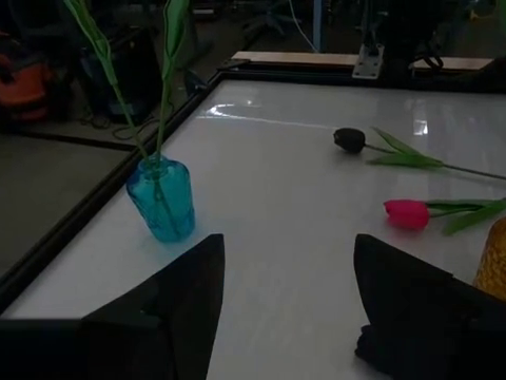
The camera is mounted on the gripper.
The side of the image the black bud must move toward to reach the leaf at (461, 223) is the right.
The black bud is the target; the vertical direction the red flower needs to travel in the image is up.
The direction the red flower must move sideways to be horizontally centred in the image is left.
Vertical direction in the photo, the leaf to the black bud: up.
